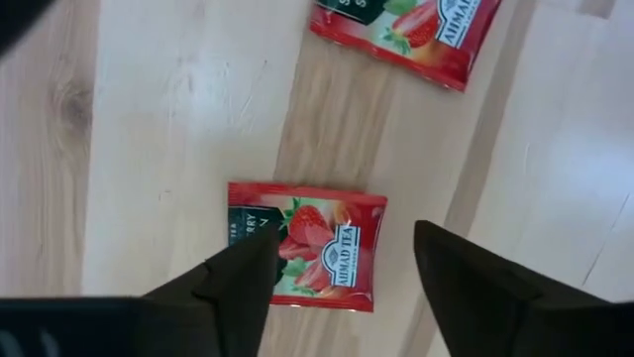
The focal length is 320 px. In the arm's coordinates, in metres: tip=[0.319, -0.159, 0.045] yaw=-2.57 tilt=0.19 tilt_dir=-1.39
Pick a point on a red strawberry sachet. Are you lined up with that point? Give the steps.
Red strawberry sachet: at (329, 218)
Where the gripper would land: (332, 202)
Error right in the image ≈ -0.002 m
Error up in the image ≈ -0.008 m
Image right, in the arm's axes = (cos(yaw), sin(yaw)) = (cos(-2.57), sin(-2.57)) = (-0.841, -0.541)
Image up, in the arm's axes = (-sin(yaw), cos(yaw)) = (0.541, -0.841)
Move = error right × image right + error up × image up = -0.002 × (-0.841, -0.541) + (-0.008) × (0.541, -0.841) = (-0.003, 0.008) m
New position = tip + move = (0.319, -0.159) + (-0.003, 0.008) = (0.316, -0.151) m
Length of the move = √((-0.003)² + 0.008²) = 0.009 m
Lined up (within 0.02 m)? 0.009 < 0.02, so yes
